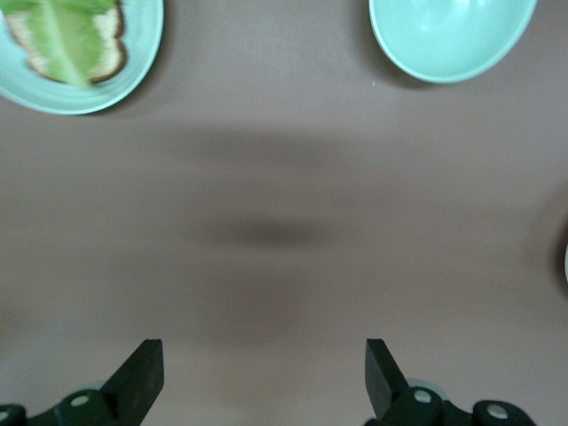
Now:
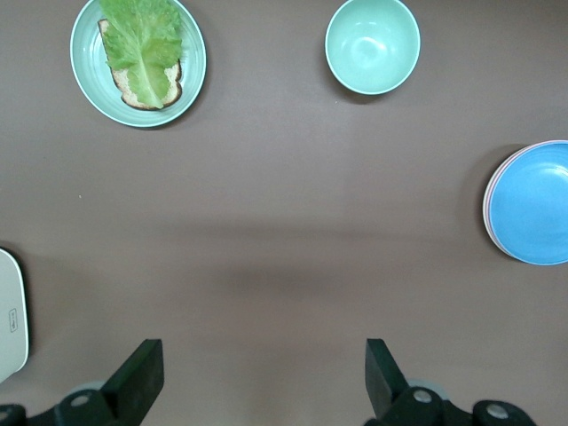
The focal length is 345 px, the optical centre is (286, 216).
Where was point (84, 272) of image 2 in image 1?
[8, 307]
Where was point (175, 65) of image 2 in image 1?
[111, 9]
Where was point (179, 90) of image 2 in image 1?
[123, 54]
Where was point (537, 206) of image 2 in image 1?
out of view
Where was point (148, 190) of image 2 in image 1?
[87, 204]
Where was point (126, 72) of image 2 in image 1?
[26, 18]
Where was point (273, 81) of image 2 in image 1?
[276, 44]
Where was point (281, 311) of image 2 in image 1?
[275, 361]
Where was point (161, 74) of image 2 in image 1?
[87, 25]
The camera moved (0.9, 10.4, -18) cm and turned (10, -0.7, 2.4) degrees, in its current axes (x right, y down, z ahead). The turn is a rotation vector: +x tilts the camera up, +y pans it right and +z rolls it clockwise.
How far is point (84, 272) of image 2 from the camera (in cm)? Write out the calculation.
Same point in image 1: (8, 307)
Lens distortion: small
Corrected for the turn = (8, 307) rotated by (-10, 0.7, -2.4) degrees = (2, 386)
Shift in y = 386 - 272 = 114 px
Pixels from centre = 386 - 216 = 170 px
Depth = (focal length × move down - pixels from centre × move ahead) / shift = (345 × 10.4 - 170 × (-18)) / 114 = (3588 - (-3060)) / 114 = 6648 / 114 = 58.3 cm
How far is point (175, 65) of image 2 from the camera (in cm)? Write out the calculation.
Same point in image 1: (111, 9)
Lens distortion: small
Corrected for the turn = (111, 9) rotated by (-10, 0.7, -2.4) degrees = (123, 91)
Shift in x = 123 - 175 = -52 px
Pixels from centre = 123 - 286 = -163 px
Depth = (focal length × move right - pixels from centre × move ahead) / shift = (345 × 0.9 - (-163) × (-18)) / (-52) = (310.5 - 2934) / (-52) = -2623.5 / (-52) = 50.5 cm
